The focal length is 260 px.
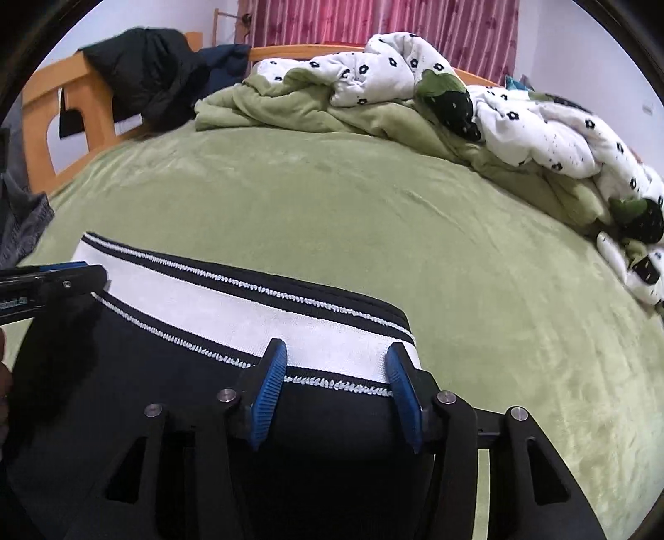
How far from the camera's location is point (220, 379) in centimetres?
10.0

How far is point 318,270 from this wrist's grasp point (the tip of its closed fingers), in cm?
10.4

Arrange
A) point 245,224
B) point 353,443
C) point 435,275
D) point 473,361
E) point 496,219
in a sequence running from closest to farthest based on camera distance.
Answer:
point 353,443, point 473,361, point 435,275, point 245,224, point 496,219

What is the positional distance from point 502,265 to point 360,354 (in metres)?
0.240

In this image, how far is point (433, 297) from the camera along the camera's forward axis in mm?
212

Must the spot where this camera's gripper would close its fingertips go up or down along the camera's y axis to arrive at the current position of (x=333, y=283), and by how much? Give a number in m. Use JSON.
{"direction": "up", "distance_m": 0.036}

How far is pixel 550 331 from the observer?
0.648 ft

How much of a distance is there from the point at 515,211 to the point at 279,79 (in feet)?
2.101

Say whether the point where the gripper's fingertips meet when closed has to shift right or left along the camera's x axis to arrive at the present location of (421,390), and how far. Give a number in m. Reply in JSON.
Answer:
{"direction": "right", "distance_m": 0.028}

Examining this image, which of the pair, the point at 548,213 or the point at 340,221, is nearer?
the point at 340,221

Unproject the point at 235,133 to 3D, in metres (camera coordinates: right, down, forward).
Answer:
(-0.249, -0.369, 0.516)

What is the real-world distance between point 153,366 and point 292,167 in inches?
13.77

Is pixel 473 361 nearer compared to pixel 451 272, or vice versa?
pixel 473 361

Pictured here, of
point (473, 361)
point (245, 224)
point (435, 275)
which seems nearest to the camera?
point (473, 361)

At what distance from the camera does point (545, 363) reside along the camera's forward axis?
0.172m

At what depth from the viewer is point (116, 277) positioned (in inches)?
4.91

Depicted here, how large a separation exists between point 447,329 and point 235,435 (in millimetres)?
176

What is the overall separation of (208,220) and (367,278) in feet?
0.616

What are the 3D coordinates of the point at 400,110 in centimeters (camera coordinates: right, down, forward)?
(14.4, -38.8, 46.8)

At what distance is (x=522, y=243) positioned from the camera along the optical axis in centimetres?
30.0

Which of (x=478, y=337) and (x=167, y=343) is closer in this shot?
(x=167, y=343)

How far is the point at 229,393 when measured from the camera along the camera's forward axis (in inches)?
2.93

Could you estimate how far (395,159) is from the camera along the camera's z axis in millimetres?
438

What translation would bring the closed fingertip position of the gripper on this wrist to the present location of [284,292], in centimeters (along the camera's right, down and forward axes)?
(-2.8, -3.2, 0.3)

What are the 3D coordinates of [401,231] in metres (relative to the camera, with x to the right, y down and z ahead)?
(0.072, -0.057, 0.273)

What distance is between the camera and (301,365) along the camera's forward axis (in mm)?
108

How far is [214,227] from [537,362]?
35.1 centimetres
